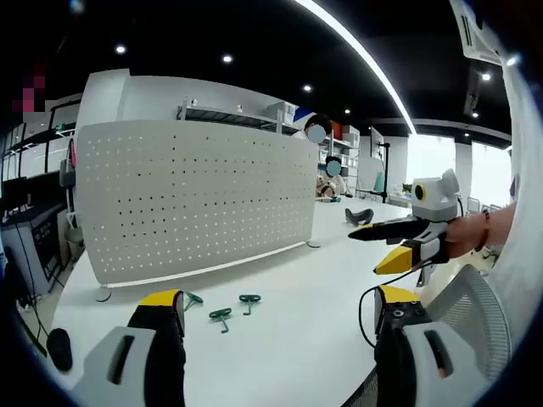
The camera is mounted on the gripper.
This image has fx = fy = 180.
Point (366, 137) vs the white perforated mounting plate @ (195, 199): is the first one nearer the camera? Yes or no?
no
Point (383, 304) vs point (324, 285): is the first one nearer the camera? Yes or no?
yes
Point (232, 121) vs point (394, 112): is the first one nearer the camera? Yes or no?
yes
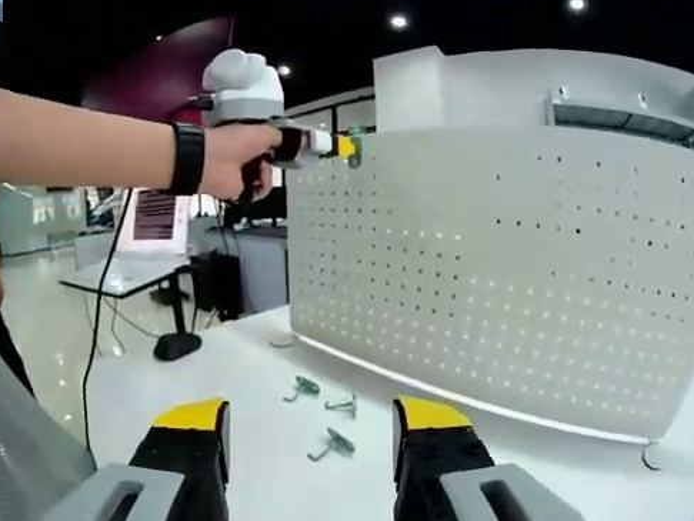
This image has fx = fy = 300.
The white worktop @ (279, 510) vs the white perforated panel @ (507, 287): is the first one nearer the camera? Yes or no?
yes
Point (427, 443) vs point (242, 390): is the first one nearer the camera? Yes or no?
yes
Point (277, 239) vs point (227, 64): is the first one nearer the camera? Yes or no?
no
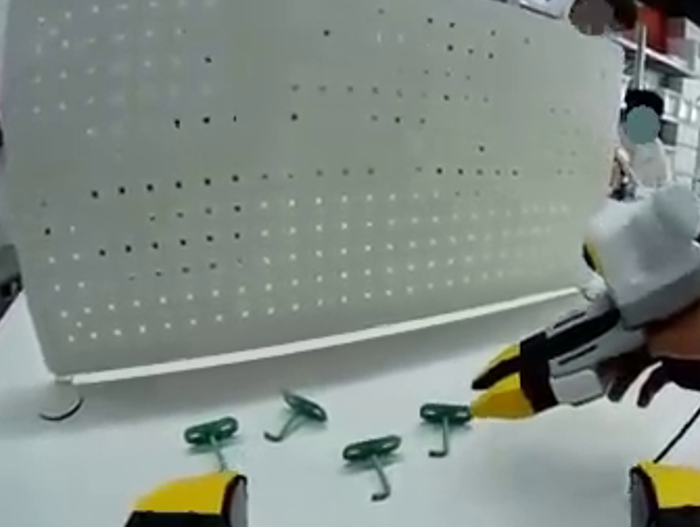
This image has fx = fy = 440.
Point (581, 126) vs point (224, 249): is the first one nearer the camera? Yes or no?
no
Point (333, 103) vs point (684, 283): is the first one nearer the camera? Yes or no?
no
